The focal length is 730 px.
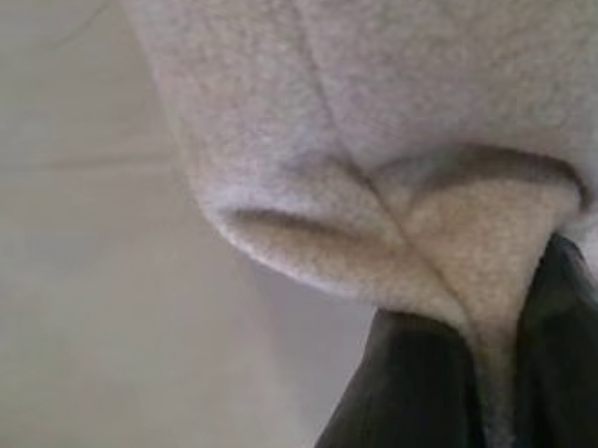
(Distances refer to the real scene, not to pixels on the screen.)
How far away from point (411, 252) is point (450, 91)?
0.055 ft

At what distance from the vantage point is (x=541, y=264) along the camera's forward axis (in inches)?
2.88

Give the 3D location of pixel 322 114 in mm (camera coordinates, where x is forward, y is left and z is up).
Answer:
(71, -2, 11)

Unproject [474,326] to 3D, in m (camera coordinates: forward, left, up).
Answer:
(0.071, -0.017, -0.010)

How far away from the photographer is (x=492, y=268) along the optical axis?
0.071m

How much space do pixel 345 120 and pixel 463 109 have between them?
12 mm

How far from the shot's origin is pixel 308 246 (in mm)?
78

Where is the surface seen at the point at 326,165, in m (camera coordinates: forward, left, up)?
(0.075, -0.003, 0.006)

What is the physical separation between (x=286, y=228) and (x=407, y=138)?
16 millimetres

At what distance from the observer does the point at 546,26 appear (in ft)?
0.210

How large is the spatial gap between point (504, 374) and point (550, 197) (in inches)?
0.76

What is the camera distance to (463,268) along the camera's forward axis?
7.1cm

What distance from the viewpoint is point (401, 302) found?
2.85 inches

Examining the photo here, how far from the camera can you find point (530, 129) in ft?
0.237

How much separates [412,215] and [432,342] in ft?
0.045

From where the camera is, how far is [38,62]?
1.048ft

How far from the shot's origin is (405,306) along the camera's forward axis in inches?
2.85
